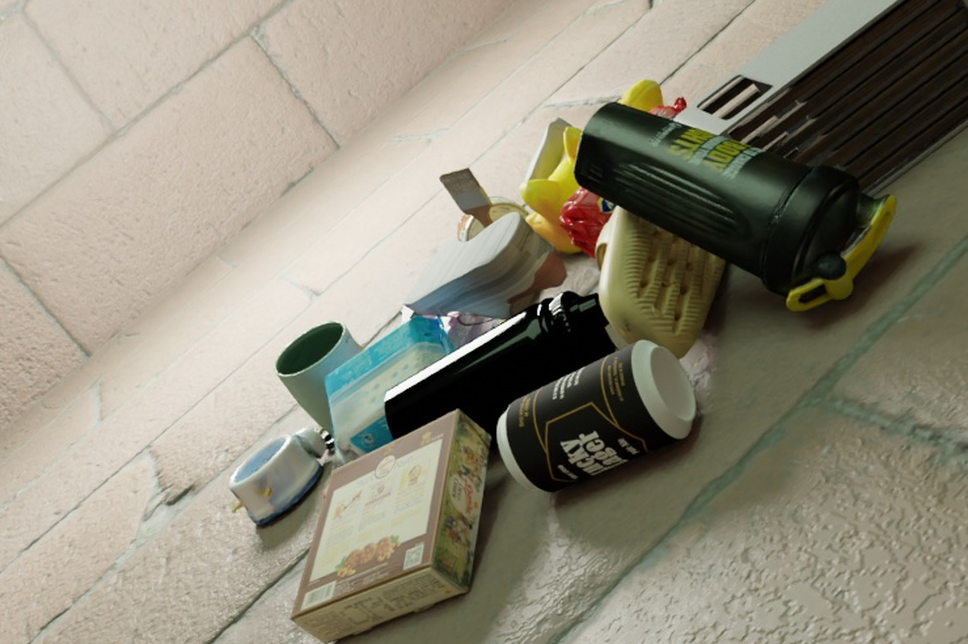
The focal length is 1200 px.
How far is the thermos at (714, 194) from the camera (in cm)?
86.1
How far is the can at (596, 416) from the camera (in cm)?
83.3
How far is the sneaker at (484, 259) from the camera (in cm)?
118.7
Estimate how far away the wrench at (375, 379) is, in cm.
134.0
